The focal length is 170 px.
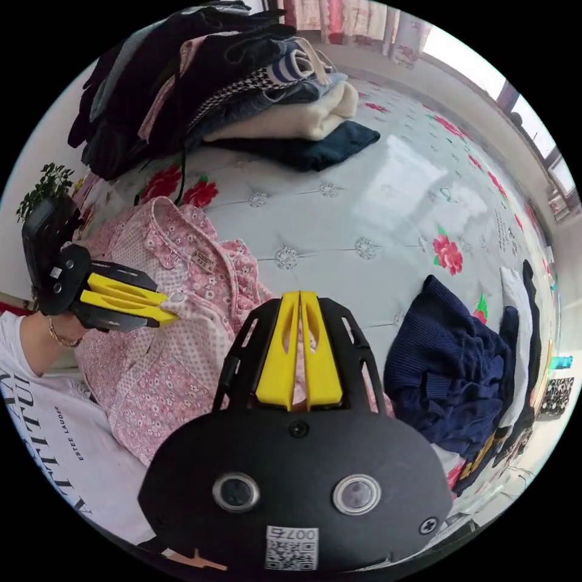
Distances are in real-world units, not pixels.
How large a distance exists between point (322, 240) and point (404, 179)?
24.0 centimetres

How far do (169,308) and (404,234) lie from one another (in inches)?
13.59

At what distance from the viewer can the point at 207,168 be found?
27.4 cm

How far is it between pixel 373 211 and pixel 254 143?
0.26m

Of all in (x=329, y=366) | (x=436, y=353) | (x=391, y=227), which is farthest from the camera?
(x=391, y=227)

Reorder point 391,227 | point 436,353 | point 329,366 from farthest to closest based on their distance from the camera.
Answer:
1. point 391,227
2. point 436,353
3. point 329,366

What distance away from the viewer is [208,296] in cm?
20.8

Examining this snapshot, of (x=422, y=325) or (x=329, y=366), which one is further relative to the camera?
(x=422, y=325)

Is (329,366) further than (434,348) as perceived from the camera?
No

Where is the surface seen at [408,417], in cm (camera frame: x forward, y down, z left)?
(16.1, 16.4, -15.9)

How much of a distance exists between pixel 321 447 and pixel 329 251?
0.725ft

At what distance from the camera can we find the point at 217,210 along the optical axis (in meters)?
0.25

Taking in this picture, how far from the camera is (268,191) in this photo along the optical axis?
0.25 m

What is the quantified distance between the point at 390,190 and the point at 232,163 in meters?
0.31

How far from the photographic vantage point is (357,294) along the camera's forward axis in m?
0.22

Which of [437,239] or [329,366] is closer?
[329,366]

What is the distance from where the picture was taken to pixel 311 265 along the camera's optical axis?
0.23 meters

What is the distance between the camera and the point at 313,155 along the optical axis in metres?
0.22

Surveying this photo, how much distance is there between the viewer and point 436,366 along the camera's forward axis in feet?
0.57

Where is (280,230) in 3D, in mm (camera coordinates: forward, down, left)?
(237, -94, 15)

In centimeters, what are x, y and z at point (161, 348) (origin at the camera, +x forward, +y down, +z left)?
(19.7, 7.7, 18.8)

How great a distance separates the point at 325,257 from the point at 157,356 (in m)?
0.28

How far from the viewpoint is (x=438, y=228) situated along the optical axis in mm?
228
